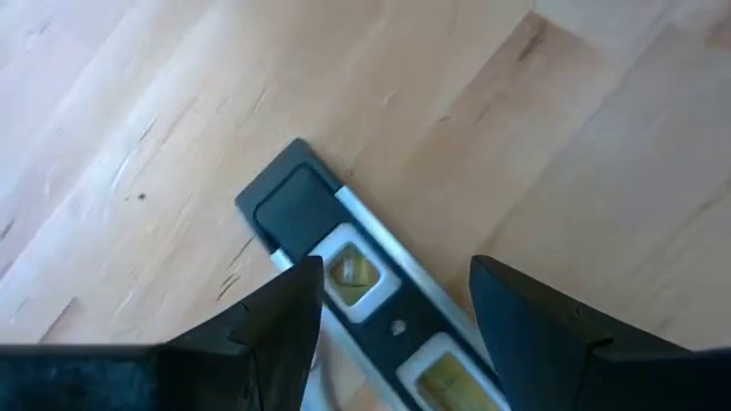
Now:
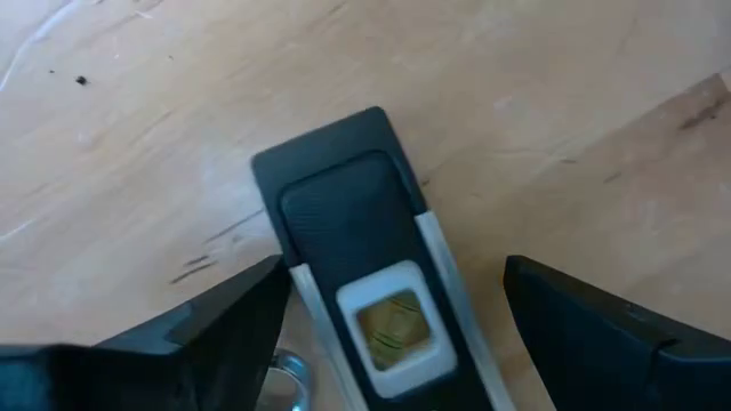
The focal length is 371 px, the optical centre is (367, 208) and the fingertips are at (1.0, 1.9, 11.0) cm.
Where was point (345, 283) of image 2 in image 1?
[307, 252]
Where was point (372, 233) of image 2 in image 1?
[315, 213]
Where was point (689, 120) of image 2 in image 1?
[523, 51]
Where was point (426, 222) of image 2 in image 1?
[343, 195]
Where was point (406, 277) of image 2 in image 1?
[345, 234]
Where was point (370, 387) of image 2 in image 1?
[345, 318]
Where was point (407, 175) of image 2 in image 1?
[325, 171]
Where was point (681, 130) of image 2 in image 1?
[519, 61]
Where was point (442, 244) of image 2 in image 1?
[359, 205]
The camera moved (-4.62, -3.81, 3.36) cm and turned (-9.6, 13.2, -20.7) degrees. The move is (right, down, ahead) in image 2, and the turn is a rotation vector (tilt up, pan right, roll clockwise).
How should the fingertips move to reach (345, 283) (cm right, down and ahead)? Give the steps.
Match in image 1: (307, 252)
Lens distortion: small
With the camera's turn undone = (307, 252) rotated by (9.6, -13.2, 20.7) degrees = (215, 150)
Disparity in y = 150 - 283 = -133 px
Pixels from centre = 150 - 208 = -58 px
Depth = (focal length · move down - pixels from centre · move ahead) / disparity = (371 · (-3.81) - (-58) · 3.36) / (-133) = (-1413.51 - (-194.88)) / (-133) = -1218.63 / (-133) = 9.2 cm
Right of the camera = (x - centre x) · depth / focal length = (345 - 367) · 9.2 / 371 = -0.5 cm
Down from the camera = (y - centre y) · depth / focal length = (283 - 208) · 9.2 / 371 = 1.9 cm
Offset = (right, down, depth) - fingertips = (-0.5, 1.9, 9.2) - (1.0, 1.9, 11.0) = (-1.5, 0.0, -1.8) cm
Would closing now pinch that exact spot? yes
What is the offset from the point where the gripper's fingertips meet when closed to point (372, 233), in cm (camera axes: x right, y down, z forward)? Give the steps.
Match in image 1: (315, 213)
Lens distortion: small
With the camera's turn undone = (315, 213) rotated by (9.6, -13.2, 20.7) degrees = (237, 113)
Disparity in x = 237 - 372 = -135 px
Pixels from centre = 237 - 367 = -130 px
Depth = (focal length · move right - pixels from centre · move ahead) / disparity = (371 · (-4.62) - (-130) · 3.36) / (-135) = (-1714.02 - (-436.8)) / (-135) = -1277.22 / (-135) = 9.5 cm
Right of the camera = (x - centre x) · depth / focal length = (372 - 367) · 9.5 / 371 = 0.1 cm
Down from the camera = (y - centre y) · depth / focal length = (233 - 208) · 9.5 / 371 = 0.6 cm
Offset = (right, down, depth) - fingertips = (0.1, 0.6, 9.5) - (1.0, 1.9, 11.0) = (-0.9, -1.3, -1.5) cm
Would closing now pinch that exact spot? maybe
